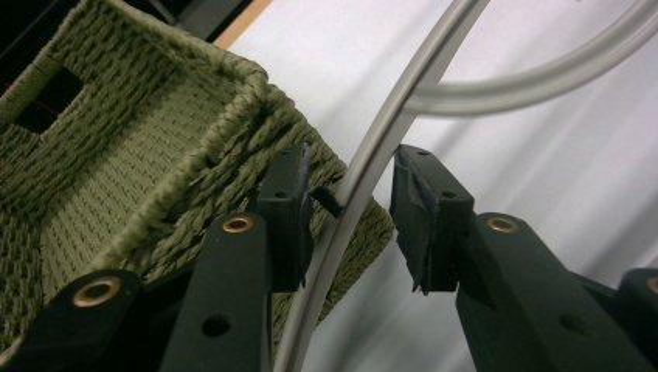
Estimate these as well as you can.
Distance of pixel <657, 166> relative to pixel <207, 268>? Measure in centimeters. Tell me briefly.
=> Best guess: 18.4 centimeters.
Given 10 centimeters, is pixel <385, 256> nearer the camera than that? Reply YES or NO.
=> NO
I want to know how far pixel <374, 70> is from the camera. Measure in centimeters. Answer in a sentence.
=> It's 26.0 centimeters away.
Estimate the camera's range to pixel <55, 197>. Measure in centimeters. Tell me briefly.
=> Estimated at 39.6 centimeters.
